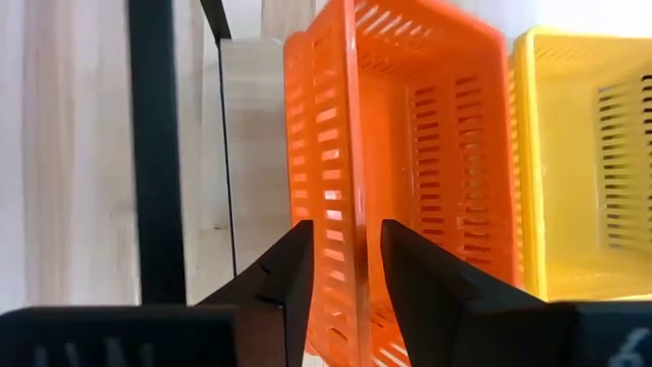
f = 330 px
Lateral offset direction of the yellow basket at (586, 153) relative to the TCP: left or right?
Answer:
right
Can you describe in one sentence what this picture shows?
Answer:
A black gripper is positioned at the side of an orange plastic basket with slotted walls, with a yellow basket next to it and a black bar on the left.
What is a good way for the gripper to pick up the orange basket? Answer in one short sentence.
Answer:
Grip it firmly by the rim of one side wall and lift it slowly so it doesn't tip.
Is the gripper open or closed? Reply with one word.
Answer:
Open
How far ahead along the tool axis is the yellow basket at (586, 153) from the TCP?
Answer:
0.149 m
